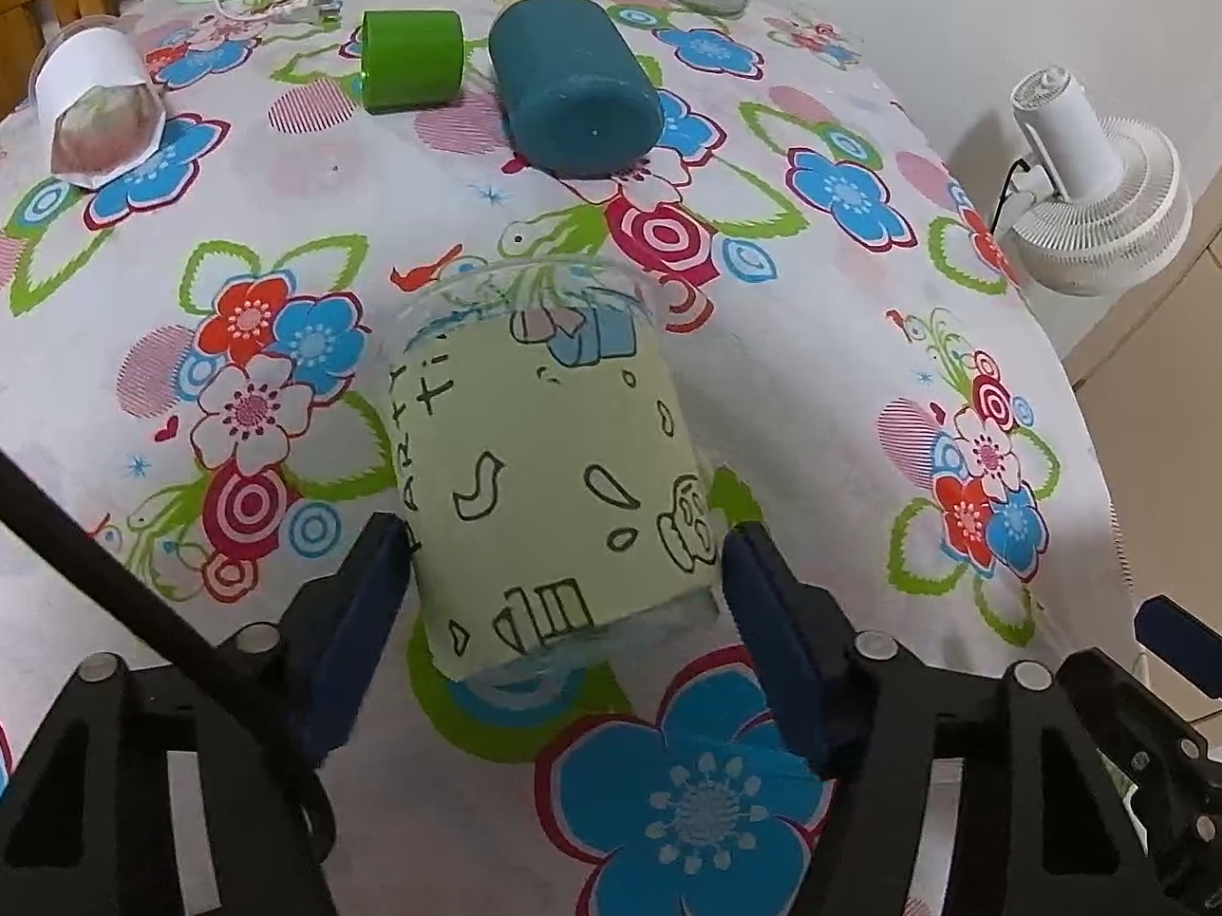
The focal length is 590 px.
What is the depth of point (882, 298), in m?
0.23
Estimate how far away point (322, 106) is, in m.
0.26
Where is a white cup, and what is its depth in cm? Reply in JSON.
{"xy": [95, 109], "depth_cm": 18.6}
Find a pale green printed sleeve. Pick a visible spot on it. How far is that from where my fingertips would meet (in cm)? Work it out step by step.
Where the fingertips would meet: pixel (560, 525), depth ≈ 13.1 cm
Pale green printed sleeve: pixel (546, 460), depth ≈ 10.0 cm
Forward = object depth − fingertip depth = 10.0 − 13.1 = -3.1 cm
Right of the fingertips ≈ -0.2 cm
Down from the fingertips ≈ -2.0 cm
Total distance = √(forward² + right² + down²) = √((-3.1)² + (-0.2)² + (-2.0)²) = 3.7 cm
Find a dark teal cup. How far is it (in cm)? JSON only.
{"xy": [574, 90], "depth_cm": 21.1}
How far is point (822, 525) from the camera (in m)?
0.17
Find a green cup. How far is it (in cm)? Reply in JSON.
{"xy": [411, 57], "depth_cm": 23.7}
